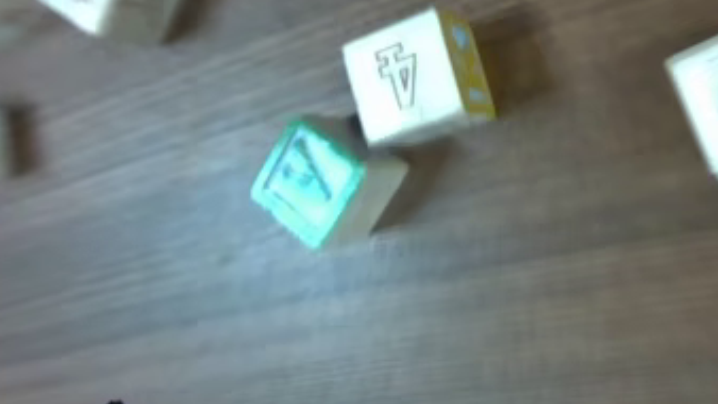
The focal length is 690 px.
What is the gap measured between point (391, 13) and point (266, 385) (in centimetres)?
13.8

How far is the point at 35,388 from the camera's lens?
0.313 meters

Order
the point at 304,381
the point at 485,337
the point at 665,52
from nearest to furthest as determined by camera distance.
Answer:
the point at 665,52 < the point at 485,337 < the point at 304,381

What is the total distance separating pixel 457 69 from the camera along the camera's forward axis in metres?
0.185

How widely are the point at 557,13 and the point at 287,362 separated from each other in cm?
15.0

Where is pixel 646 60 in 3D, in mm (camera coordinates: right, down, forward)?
(82, -40, 185)

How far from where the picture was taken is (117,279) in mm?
286

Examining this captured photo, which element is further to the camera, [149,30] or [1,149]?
[1,149]

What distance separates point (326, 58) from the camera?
0.235 m

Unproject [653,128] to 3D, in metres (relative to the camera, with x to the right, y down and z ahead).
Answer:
(0.083, -0.021, 0.186)

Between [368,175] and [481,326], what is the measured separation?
2.39 inches

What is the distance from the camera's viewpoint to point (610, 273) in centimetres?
19.5

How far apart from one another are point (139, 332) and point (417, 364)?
11.7cm

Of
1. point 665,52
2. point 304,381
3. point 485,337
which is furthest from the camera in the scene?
point 304,381

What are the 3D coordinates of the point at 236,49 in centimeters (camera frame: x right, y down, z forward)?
(-4.2, -5.4, 25.1)

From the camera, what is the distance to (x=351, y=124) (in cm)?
22.4

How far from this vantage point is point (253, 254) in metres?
0.254

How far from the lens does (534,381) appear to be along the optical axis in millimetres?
208

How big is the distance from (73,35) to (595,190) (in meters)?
0.211

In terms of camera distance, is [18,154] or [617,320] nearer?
[617,320]

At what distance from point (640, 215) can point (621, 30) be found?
0.053 meters

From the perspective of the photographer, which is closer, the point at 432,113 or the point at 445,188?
the point at 432,113

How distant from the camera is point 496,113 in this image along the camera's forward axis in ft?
0.680
